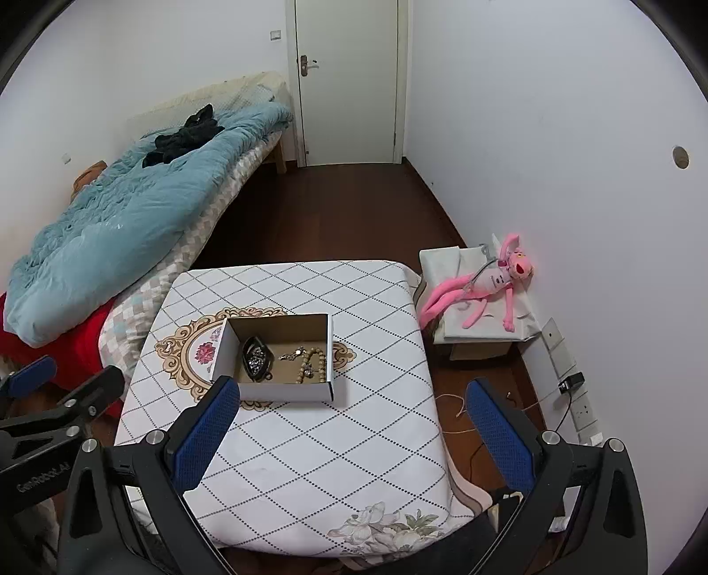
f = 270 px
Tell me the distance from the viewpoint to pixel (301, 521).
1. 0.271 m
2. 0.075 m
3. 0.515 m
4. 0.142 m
1
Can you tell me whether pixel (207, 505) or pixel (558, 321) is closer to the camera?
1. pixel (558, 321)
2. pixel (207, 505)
2
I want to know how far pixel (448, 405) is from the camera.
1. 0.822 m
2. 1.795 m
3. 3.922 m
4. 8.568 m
1
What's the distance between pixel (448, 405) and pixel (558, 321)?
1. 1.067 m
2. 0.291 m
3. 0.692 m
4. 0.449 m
4
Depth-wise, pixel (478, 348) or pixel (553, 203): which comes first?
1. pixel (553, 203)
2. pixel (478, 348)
1
